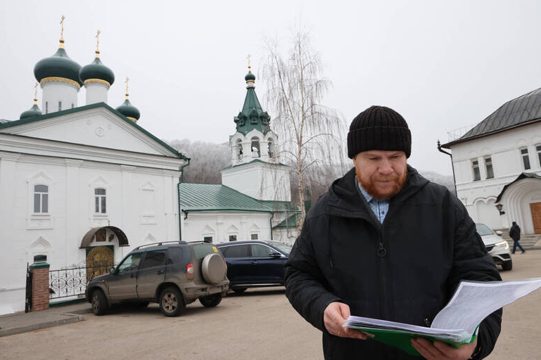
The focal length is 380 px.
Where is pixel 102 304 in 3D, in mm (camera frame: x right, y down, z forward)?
(-4740, 3502, 10833)

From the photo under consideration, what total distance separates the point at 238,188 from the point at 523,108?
75.5 feet

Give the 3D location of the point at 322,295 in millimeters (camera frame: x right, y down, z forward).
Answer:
(251, 558, 1844)

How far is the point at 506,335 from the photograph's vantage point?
5.77 m

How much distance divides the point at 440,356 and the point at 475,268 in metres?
0.49

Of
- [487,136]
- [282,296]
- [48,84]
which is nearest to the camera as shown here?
[282,296]

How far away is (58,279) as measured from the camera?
14682 millimetres

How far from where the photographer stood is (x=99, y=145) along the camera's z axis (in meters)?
17.4

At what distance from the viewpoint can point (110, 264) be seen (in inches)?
676

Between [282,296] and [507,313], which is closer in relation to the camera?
[507,313]

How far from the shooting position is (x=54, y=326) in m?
9.47

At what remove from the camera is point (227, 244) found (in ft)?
45.0

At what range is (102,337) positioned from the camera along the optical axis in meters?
7.82

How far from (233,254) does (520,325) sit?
29.6ft

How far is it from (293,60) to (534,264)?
13.3 m

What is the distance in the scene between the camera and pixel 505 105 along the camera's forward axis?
96.0 ft

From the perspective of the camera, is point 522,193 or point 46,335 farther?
point 522,193

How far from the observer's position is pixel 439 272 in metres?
1.75

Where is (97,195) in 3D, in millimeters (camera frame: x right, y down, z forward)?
(-7746, 679, 17207)

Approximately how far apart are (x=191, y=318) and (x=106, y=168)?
10.8 m

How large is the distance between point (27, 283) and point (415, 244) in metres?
13.6

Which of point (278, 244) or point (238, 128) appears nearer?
point (278, 244)

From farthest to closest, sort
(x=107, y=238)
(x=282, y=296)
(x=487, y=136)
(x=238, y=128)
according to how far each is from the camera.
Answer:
(x=238, y=128)
(x=487, y=136)
(x=107, y=238)
(x=282, y=296)
